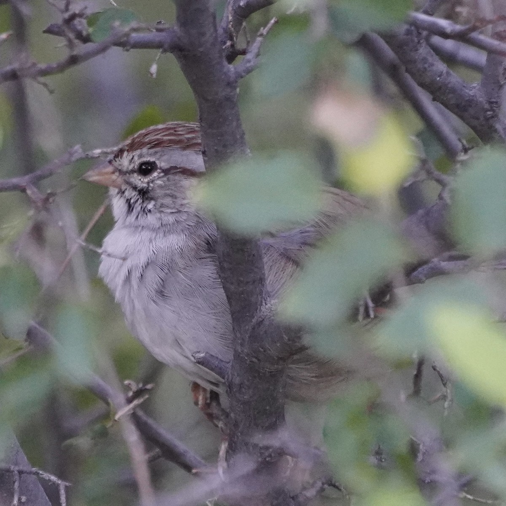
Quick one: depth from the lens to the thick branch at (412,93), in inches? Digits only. 17.3
